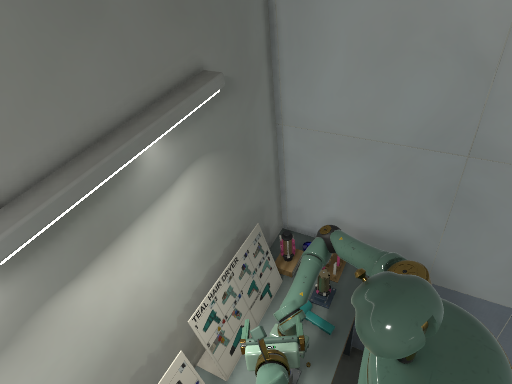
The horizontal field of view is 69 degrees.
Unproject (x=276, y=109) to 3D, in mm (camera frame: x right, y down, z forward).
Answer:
(72, -291, 1304)

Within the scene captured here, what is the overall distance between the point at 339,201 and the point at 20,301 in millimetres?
1095

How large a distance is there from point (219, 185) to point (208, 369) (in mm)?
613

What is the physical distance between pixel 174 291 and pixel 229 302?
0.749 feet

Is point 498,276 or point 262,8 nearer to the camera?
point 262,8

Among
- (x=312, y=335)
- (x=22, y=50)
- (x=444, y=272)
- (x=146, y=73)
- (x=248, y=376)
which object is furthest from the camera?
(x=444, y=272)

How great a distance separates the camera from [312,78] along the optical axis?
1168 millimetres

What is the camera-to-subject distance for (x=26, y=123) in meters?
0.545

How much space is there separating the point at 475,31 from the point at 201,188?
0.786m

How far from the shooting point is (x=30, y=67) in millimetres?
531

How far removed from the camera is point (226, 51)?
960mm

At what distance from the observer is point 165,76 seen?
78.1 cm

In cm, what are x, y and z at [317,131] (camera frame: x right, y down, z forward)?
(21.3, -21.0, 127.9)

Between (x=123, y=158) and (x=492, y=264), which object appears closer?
(x=123, y=158)

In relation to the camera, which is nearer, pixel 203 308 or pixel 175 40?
pixel 175 40

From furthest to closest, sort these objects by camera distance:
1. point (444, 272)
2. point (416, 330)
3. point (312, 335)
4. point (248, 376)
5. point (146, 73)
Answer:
point (444, 272) → point (312, 335) → point (248, 376) → point (146, 73) → point (416, 330)

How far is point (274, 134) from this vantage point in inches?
53.47

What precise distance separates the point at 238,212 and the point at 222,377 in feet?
1.742

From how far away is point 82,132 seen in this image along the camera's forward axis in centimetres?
63.3

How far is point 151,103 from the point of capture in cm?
76.3

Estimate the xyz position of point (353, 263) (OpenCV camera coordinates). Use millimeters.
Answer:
(281, 206, 1064)

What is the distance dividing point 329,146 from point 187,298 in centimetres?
69.1

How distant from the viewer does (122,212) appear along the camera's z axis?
29.99 inches
